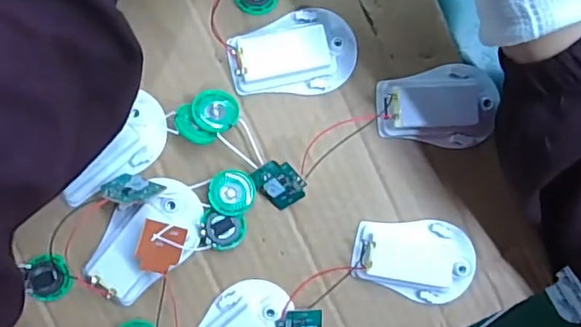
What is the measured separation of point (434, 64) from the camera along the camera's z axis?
0.352m

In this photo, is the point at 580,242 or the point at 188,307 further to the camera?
the point at 188,307

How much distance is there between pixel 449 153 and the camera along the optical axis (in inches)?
13.78

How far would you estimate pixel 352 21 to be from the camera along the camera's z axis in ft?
1.150

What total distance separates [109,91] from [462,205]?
228 mm

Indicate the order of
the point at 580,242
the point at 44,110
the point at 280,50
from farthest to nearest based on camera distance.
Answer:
1. the point at 280,50
2. the point at 580,242
3. the point at 44,110

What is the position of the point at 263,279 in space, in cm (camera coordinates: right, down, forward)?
(-1.7, 7.4, 35.0)

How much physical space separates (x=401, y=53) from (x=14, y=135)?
230mm

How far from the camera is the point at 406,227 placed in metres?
0.347

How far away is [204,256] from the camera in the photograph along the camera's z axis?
13.81 inches

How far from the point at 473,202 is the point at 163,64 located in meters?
0.222

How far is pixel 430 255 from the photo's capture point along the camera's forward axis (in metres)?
0.348

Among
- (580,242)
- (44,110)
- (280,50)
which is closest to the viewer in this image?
(44,110)

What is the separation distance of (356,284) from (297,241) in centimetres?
4.8

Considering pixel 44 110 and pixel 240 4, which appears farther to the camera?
pixel 240 4

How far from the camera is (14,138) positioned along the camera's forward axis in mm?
228

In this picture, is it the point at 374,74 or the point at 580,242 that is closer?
the point at 580,242

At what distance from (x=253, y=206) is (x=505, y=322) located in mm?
974

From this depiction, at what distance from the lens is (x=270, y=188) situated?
34.0 centimetres

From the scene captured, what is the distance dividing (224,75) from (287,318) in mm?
159

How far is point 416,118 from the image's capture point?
336 millimetres

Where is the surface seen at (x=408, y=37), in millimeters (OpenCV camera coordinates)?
(78, -83, 352)

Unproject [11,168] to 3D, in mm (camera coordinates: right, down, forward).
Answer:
(-113, 2, 230)
